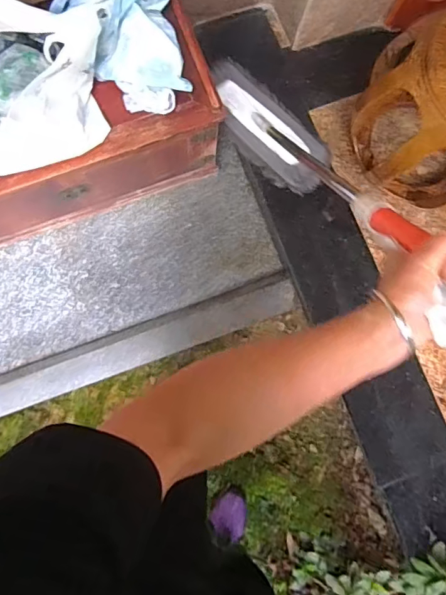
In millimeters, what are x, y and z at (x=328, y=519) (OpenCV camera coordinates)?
(266, 546, 1382)

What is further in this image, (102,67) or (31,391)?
(31,391)

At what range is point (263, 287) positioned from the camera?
147.7cm

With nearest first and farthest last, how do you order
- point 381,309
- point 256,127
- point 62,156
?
point 381,309 → point 62,156 → point 256,127

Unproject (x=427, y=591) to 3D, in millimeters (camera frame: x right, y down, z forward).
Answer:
(277, 387, 763)

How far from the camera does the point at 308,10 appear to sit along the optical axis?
1050 millimetres

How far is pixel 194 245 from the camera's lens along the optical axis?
1462mm

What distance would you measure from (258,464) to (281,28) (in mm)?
1206

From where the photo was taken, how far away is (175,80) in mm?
938

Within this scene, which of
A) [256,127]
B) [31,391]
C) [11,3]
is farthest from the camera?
[31,391]

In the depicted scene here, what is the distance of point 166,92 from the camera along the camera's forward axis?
952 millimetres

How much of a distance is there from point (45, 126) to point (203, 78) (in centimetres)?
36.4

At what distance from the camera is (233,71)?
1.210 m

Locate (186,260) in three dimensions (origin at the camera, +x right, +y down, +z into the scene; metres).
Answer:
(-0.114, -0.125, 1.465)

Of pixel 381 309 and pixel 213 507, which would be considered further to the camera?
pixel 213 507

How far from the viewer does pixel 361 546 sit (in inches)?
54.75

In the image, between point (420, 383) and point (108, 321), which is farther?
point (108, 321)

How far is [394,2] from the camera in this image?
3.735 ft

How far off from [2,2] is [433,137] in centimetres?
80.5

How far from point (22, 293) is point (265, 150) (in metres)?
0.839

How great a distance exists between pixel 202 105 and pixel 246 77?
0.298 m

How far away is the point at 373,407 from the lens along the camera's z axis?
47.43 inches

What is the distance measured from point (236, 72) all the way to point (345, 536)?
124.6 cm
